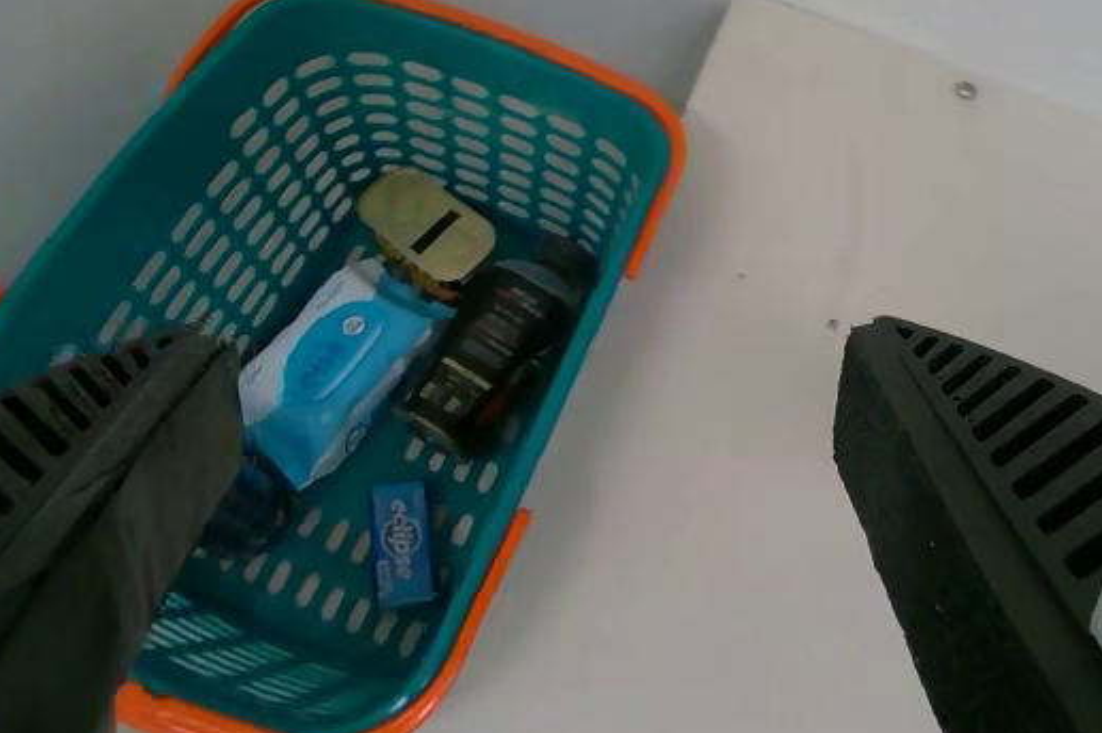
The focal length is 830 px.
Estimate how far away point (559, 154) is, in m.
0.547
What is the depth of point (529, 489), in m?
0.421
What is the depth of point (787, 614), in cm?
40.5
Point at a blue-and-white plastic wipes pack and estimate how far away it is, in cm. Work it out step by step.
Position in the image: (312, 391)
Edges: (260, 450), (410, 291)
Size in the image = sqrt((410 - 260)^2 + (450 - 291)^2) = 219 px
Actual size: about 14.1 cm
Depth = focal length * actual size / size in the image = 830 * 14.1 / 219 = 53.4 cm
